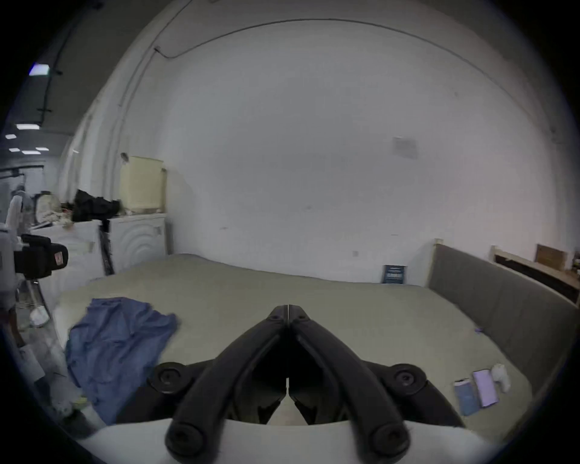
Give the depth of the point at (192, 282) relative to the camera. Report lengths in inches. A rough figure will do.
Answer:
34 inches
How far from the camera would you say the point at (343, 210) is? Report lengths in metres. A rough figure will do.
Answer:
1.07 metres
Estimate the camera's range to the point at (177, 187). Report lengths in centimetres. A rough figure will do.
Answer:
140 centimetres
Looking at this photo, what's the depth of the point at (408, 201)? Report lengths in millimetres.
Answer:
947 millimetres
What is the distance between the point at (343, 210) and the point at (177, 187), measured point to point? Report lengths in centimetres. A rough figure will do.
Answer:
150 centimetres
